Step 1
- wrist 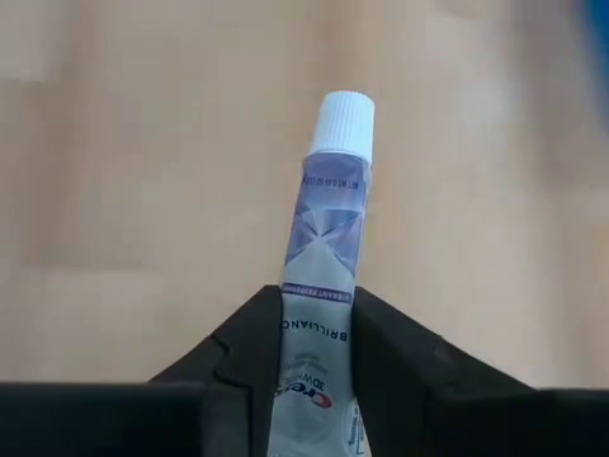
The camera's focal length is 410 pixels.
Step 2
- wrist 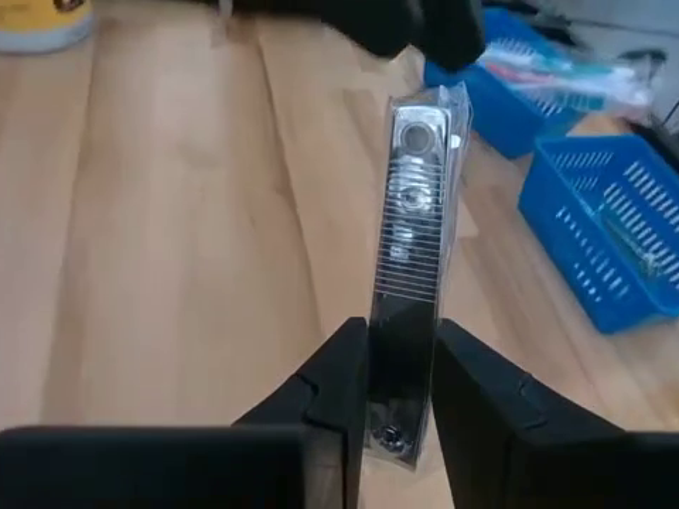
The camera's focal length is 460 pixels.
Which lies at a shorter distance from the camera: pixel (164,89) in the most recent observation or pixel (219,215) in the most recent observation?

Pixel (219,215) in the most recent observation

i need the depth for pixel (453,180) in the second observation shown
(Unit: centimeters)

9 centimetres

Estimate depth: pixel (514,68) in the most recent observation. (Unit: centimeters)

39 centimetres

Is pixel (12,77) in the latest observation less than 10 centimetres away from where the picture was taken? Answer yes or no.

No

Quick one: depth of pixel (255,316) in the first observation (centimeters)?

8 centimetres

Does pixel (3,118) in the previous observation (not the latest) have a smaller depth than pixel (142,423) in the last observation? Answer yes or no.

Yes

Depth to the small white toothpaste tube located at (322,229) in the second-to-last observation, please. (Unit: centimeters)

10 centimetres

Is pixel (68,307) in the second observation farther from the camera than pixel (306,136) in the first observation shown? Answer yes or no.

Yes

